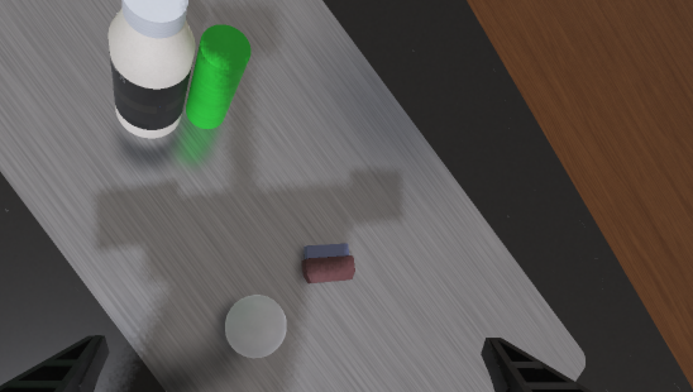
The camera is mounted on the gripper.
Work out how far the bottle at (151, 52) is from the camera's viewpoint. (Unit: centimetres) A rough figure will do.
23 cm
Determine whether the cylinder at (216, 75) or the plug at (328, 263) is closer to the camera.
the cylinder
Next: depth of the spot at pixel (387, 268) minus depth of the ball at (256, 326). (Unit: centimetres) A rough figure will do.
9 cm
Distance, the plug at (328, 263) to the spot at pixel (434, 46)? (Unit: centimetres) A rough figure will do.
24 cm
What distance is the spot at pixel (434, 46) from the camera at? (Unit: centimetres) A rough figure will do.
45 cm
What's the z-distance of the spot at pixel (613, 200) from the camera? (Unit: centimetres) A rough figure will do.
180 cm
